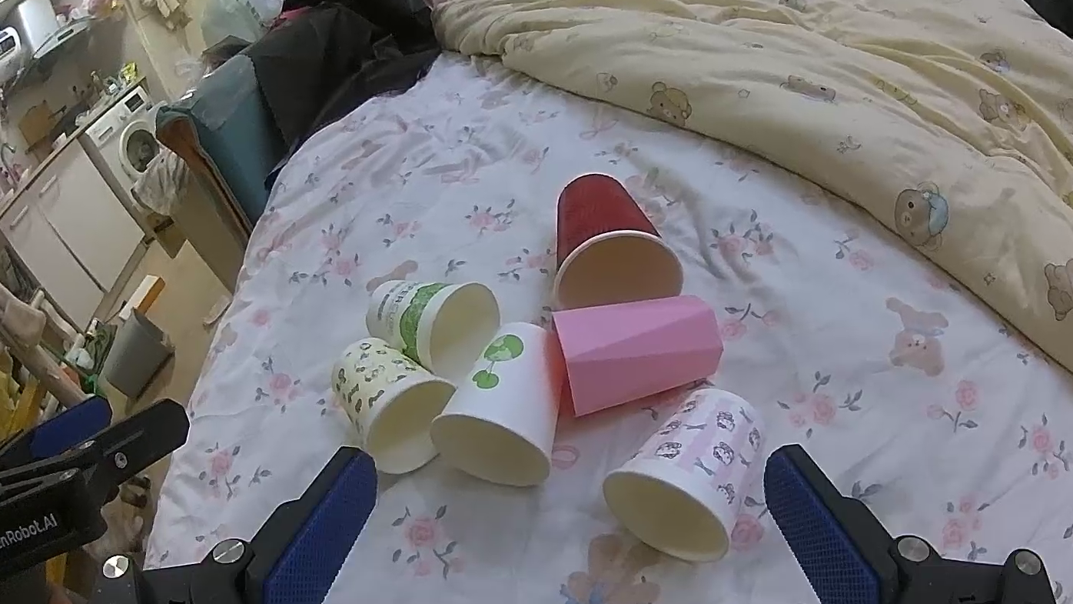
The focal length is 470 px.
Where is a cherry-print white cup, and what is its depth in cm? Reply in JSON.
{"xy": [505, 412], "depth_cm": 23.9}
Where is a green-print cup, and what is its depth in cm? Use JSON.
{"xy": [436, 316], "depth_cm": 29.3}
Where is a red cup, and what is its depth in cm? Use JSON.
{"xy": [601, 235], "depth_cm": 29.0}
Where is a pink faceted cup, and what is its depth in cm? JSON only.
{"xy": [636, 355], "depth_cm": 26.4}
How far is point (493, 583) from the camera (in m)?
0.23
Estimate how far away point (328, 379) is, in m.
0.35
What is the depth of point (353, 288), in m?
0.42
